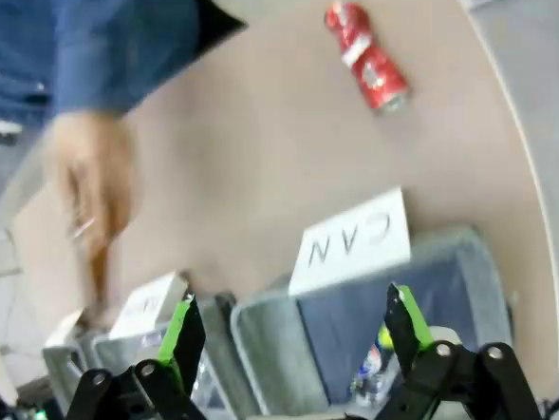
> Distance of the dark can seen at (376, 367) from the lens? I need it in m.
0.379
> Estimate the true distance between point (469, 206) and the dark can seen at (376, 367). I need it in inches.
8.6
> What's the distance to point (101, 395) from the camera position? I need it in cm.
8.2
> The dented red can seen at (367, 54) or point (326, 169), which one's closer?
dented red can seen at (367, 54)
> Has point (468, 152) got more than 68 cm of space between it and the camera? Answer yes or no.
no
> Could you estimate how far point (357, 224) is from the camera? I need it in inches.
13.5
